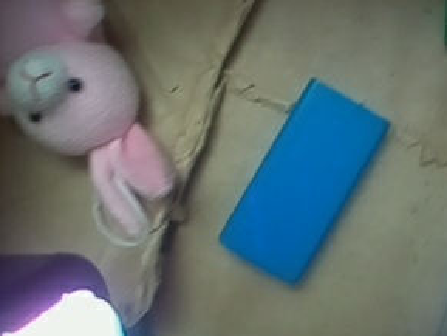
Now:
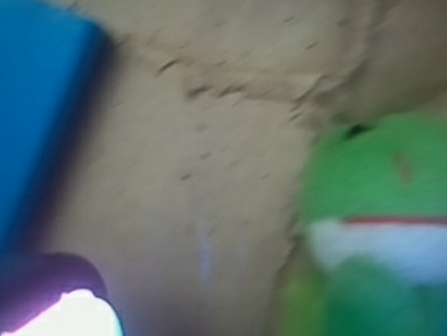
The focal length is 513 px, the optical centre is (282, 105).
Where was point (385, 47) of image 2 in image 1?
out of view
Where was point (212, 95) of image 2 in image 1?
[437, 165]
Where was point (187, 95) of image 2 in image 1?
[422, 163]
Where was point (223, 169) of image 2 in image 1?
[436, 209]
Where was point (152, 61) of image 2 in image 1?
[404, 141]
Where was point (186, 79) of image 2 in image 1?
[423, 154]
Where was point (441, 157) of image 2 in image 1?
out of view
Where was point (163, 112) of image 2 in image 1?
[406, 171]
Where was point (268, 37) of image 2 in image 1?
out of view
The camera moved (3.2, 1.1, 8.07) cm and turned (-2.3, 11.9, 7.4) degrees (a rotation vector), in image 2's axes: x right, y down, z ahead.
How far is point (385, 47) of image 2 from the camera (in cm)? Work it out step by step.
Match in image 1: out of view, so can't triangulate
Estimated depth ≈ 9.2 cm
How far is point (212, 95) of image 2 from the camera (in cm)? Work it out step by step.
Match in image 1: (437, 165)
Lens distortion: small
Corrected for the turn = (437, 165) rotated by (2.3, -11.9, -7.4) degrees = (331, 129)
Parallax in x = 331 − 212 = 119 px
Pixels from centre = 331 − 282 = 49 px
Depth = (focal length × move right − pixels from centre × move ahead) ÷ parallax = (513 × 3.2 − 49 × 8.07) ÷ 119 = (1641.6 − 395.43) ÷ 119 = 1246.17 ÷ 119 = 10.5 cm
